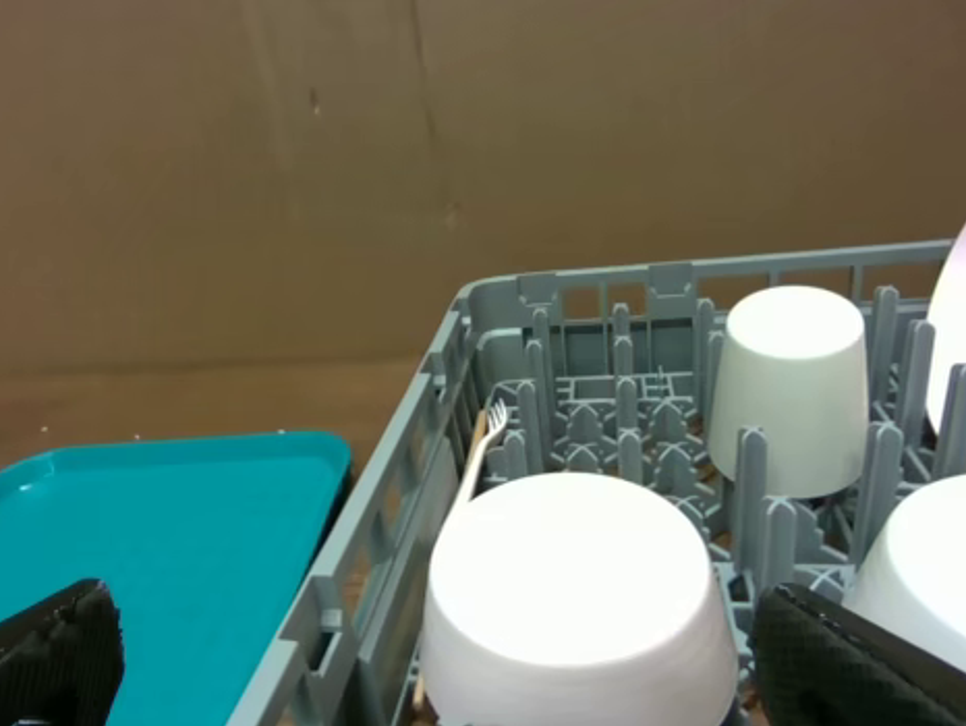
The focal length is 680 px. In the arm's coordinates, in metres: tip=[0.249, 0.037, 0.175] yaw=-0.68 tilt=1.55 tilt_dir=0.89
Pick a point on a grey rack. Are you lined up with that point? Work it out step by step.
Grey rack: pixel (403, 488)
Going straight down, the gripper lands: below the picture
Offset right in the picture ≈ -0.034 m
Offset up in the picture ≈ 0.199 m
Picture right, in the arm's axes = (cos(yaw), sin(yaw)) = (cos(-0.68), sin(-0.68)) = (0.778, -0.629)
Picture up, in the arm's axes = (-sin(yaw), cos(yaw)) = (0.629, 0.778)
Move = offset right · picture right + offset up · picture up = -0.034 · (0.778, -0.629) + 0.199 · (0.629, 0.778) = (0.099, 0.176) m
Target = tip + move = (0.249, 0.037) + (0.099, 0.176) = (0.348, 0.213) m
Length of the move = √(0.099² + 0.176²) = 0.202 m
Lined up (within 0.02 m)? 0.202 ≥ 0.02, so no
